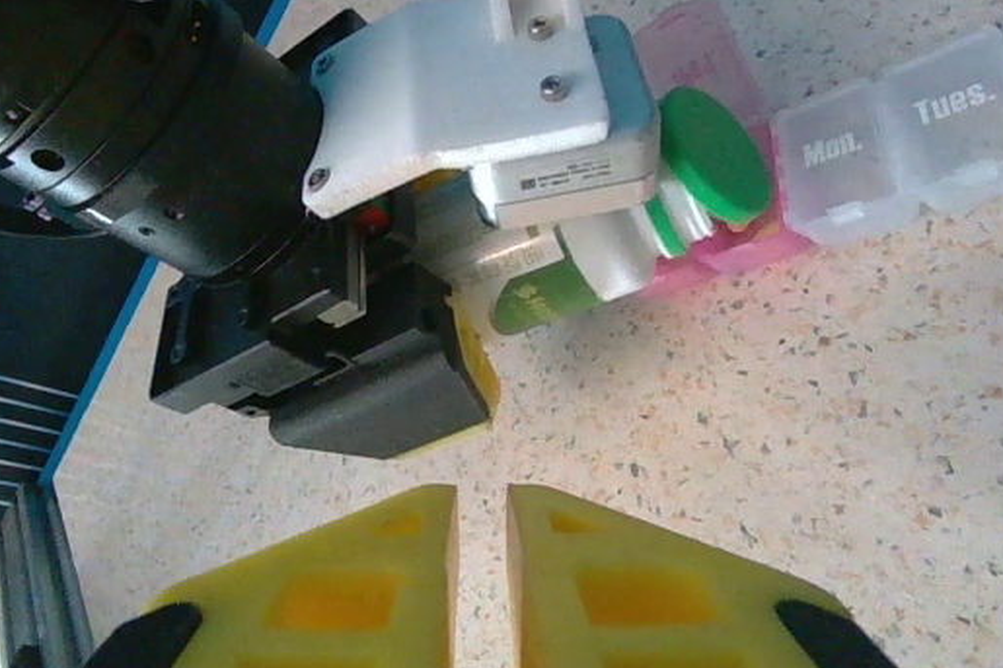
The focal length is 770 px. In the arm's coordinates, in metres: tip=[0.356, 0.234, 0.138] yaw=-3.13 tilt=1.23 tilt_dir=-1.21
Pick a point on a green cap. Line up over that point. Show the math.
Green cap: at (711, 154)
Where the gripper would land: (886, 638)
Offset right in the image ≈ 0.011 m, after correcting for the viewing angle (in raw pixels, the point is left of the landing spot)
Offset up in the image ≈ 0.099 m
Image right, in the arm's axes = (cos(yaw), sin(yaw)) = (cos(-3.13), sin(-3.13)) = (-1.000, -0.012)
Image up, in the arm's axes = (-sin(yaw), cos(yaw)) = (0.012, -1.000)
Move = offset right * image right + offset up * image up = 0.011 * (-1.000, -0.012) + 0.099 * (0.012, -1.000) = (-0.010, -0.099) m
Goal = tip + move = (0.356, 0.234) + (-0.010, -0.099) = (0.346, 0.135) m
Length of the move = sqrt((-0.010)^2 + (-0.099)^2) = 0.100 m
Lined up before moving (within 0.02 m)? 0.100 >= 0.02, so no
